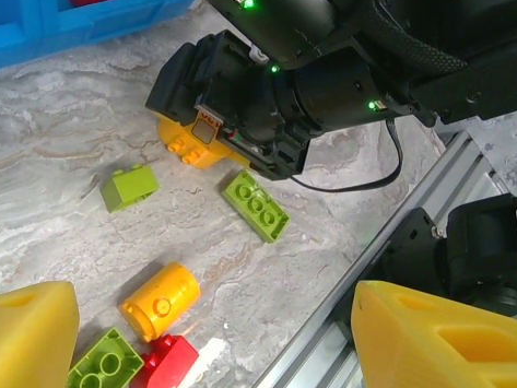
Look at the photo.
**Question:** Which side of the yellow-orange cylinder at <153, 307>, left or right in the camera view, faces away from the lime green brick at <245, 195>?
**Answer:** left

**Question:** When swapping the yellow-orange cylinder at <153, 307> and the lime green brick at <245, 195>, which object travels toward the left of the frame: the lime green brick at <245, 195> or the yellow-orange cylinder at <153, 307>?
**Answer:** the lime green brick

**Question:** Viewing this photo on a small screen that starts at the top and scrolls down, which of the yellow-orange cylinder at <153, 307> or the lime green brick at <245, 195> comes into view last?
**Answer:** the yellow-orange cylinder

